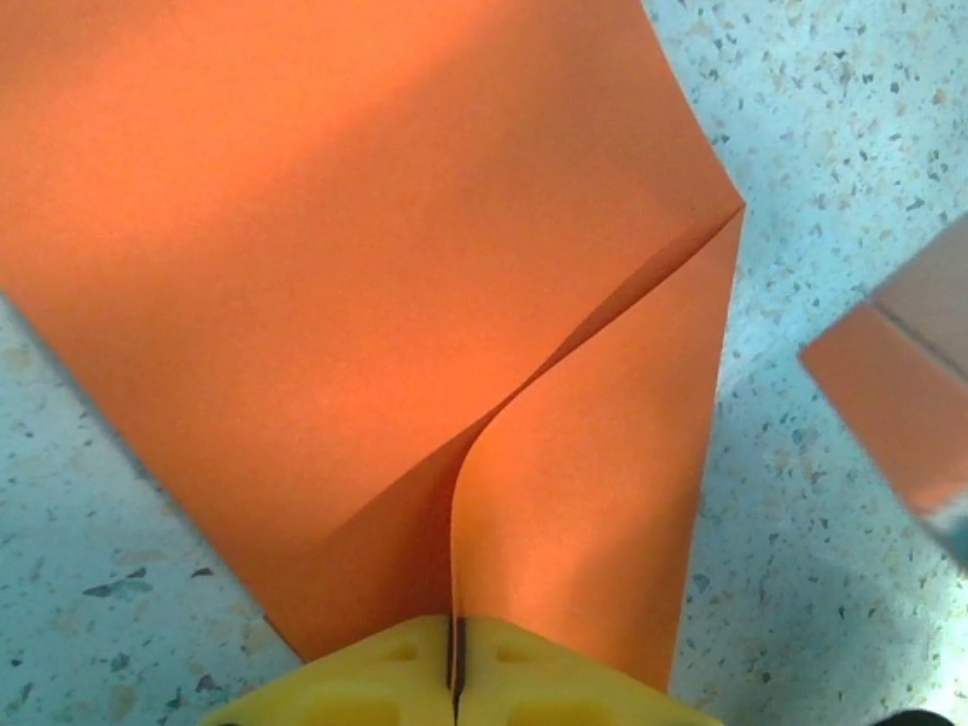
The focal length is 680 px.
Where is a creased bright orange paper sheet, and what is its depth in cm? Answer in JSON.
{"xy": [355, 251], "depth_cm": 8.6}
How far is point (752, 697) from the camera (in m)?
0.12
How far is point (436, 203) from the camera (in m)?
0.09
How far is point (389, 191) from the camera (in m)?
0.09
